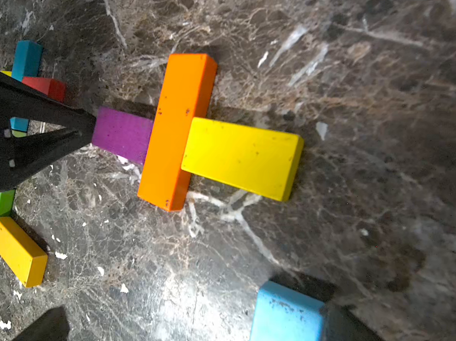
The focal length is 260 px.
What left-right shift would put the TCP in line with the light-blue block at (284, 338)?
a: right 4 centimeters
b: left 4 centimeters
a
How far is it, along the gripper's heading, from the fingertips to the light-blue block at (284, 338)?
1 centimeter
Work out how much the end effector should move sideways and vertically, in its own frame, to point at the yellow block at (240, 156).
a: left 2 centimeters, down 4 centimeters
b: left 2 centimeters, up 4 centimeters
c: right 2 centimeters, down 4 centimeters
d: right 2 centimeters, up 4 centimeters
d
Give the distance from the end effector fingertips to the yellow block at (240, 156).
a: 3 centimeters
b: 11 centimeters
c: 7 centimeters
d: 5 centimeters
c
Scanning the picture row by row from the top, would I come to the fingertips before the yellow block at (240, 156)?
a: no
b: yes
a
